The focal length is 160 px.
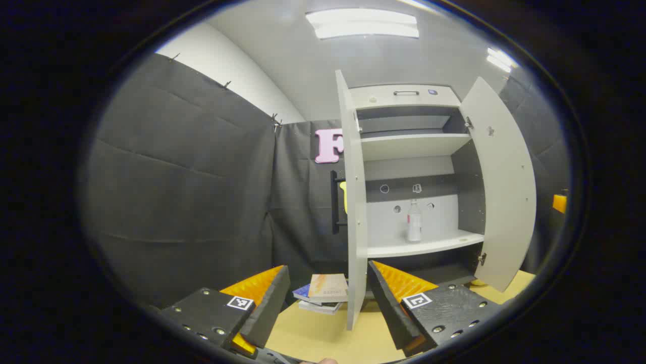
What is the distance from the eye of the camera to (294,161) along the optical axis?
1249 millimetres

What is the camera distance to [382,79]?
1788 mm

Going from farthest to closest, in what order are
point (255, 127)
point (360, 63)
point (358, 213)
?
1. point (360, 63)
2. point (255, 127)
3. point (358, 213)

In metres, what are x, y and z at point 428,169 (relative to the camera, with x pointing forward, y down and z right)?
(0.721, -0.091, 0.556)

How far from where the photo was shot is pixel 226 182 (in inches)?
32.58

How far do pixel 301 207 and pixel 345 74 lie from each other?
214.7cm

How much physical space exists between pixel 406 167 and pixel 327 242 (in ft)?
2.374

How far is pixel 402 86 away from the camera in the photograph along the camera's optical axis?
53.8cm

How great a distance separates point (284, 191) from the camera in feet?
3.819

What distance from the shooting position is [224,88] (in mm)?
812

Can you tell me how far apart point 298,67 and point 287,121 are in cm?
96.9

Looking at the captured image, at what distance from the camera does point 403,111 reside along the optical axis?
1.903 ft

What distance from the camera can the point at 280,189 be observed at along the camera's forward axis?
1172 mm

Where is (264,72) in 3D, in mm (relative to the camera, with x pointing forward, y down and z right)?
(1673, -1830, -845)

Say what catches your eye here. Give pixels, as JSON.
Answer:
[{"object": "wooden table", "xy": [323, 338]}, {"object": "clear bottle", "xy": [414, 221]}]

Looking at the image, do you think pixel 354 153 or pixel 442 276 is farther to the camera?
pixel 442 276

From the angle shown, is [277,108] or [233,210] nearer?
[233,210]

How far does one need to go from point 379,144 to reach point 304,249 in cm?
89.6
